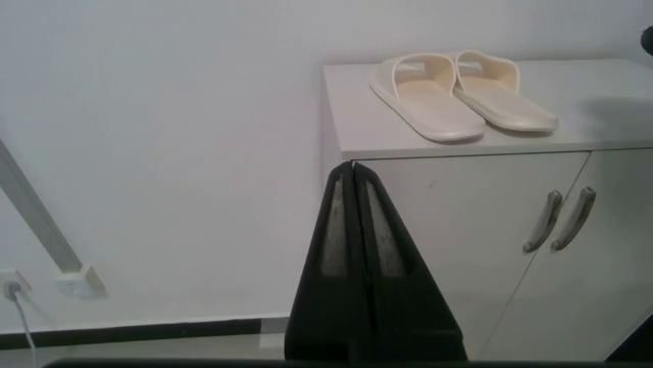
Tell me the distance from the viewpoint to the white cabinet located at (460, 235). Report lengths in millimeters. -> The white cabinet located at (460, 235) is at a depth of 364 millimeters.
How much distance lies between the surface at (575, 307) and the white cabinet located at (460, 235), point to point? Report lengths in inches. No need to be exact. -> The white cabinet located at (460, 235) lies at a distance from the surface at (575, 307) of about 11 inches.
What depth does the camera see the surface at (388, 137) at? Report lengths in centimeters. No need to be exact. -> In this image, the depth of the surface at (388, 137) is roughly 30 centimeters.
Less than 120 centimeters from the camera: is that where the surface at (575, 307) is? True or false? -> true
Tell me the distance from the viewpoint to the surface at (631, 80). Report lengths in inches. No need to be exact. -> The surface at (631, 80) is at a depth of 19 inches.
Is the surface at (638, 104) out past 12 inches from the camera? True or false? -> true
